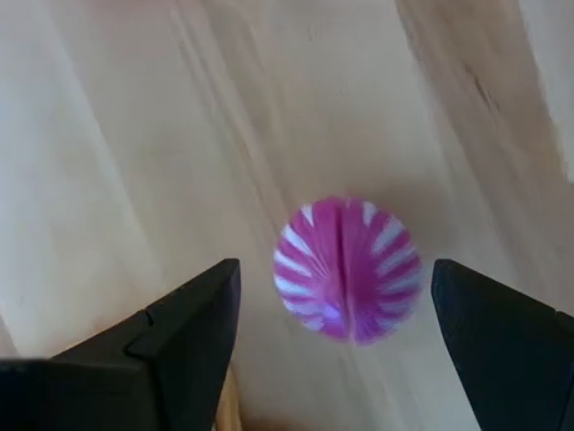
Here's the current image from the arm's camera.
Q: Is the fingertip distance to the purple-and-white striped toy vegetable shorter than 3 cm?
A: yes
